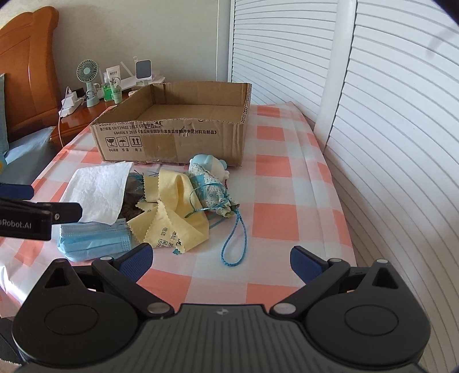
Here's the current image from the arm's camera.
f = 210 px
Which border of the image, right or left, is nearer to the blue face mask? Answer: left
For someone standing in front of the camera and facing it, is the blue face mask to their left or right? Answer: right
